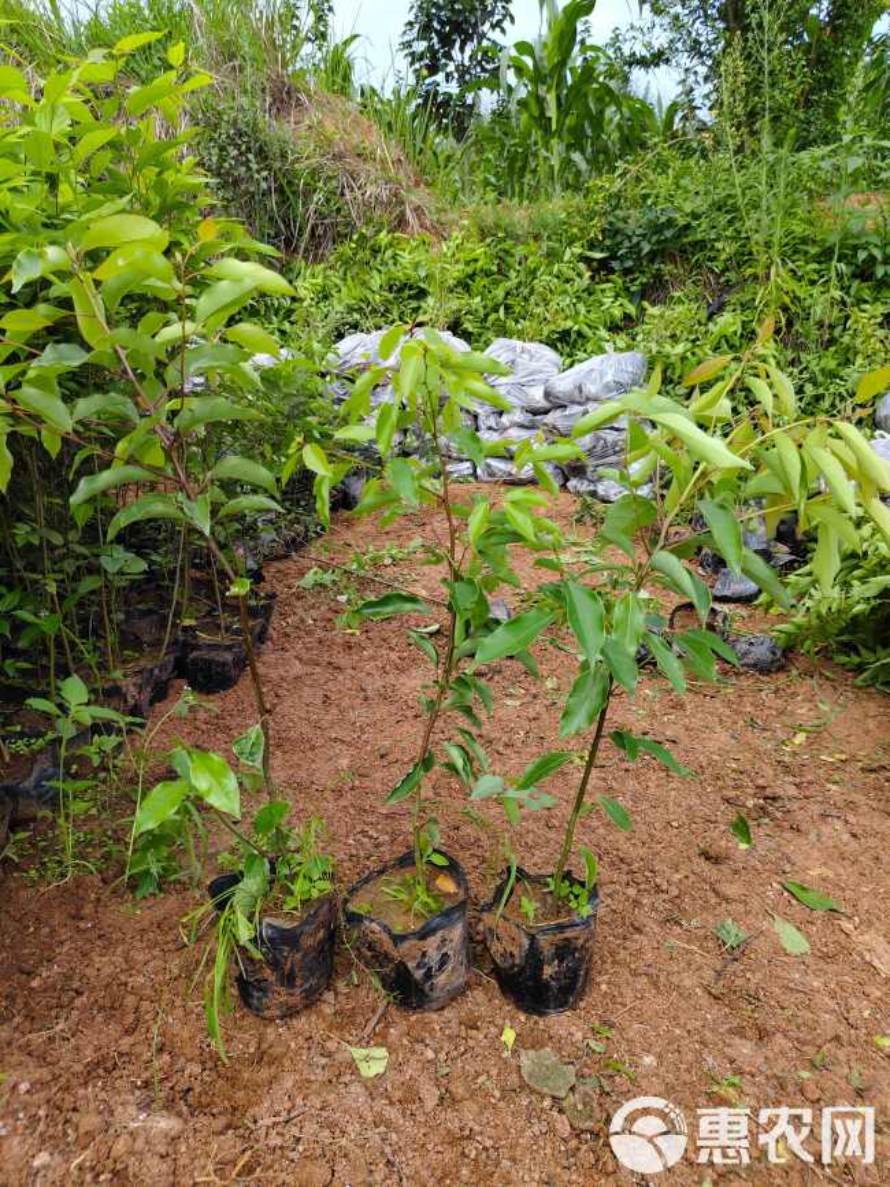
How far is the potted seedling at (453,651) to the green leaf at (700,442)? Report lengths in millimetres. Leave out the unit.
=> 448
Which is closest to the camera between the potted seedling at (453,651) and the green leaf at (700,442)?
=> green leaf
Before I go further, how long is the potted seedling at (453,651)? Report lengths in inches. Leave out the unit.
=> 33.0
